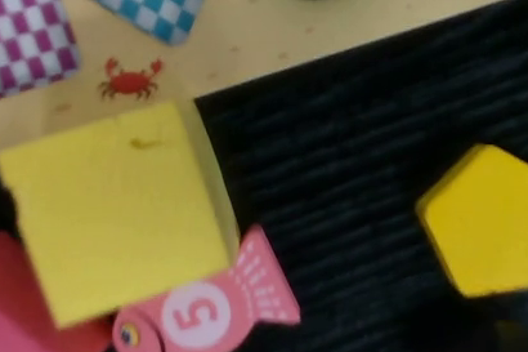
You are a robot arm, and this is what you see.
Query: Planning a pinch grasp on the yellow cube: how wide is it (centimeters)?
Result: ~4 centimeters
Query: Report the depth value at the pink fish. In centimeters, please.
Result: ~17 centimeters
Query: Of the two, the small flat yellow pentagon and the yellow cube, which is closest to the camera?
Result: the yellow cube
